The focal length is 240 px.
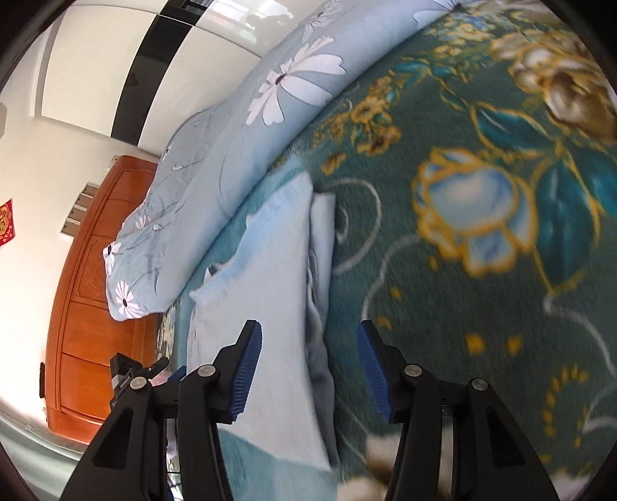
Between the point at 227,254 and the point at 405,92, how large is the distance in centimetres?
34.2

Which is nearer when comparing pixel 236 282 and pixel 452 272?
pixel 452 272

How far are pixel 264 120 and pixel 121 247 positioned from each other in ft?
2.885

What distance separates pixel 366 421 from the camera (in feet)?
0.378

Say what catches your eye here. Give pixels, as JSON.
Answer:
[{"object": "wooden cabinet", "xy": [92, 308]}, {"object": "long floral pillow", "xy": [216, 162]}]

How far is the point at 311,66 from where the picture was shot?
205 mm

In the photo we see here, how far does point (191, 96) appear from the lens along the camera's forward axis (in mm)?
1114

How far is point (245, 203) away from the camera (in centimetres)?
37.3

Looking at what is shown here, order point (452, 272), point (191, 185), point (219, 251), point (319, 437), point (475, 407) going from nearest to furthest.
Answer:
point (475, 407) → point (452, 272) → point (319, 437) → point (219, 251) → point (191, 185)

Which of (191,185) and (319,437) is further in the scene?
(191,185)

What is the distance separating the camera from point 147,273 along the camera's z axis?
2.368 ft

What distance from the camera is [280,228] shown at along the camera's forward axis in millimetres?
228

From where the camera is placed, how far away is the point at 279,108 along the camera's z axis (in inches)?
9.82

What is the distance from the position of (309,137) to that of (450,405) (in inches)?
11.77

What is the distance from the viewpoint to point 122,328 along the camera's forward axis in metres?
0.830

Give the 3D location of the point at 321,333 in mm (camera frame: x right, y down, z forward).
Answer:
(9, 48, 163)

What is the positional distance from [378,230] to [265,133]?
0.725 ft

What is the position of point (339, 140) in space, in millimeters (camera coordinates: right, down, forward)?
(32, -126, 211)
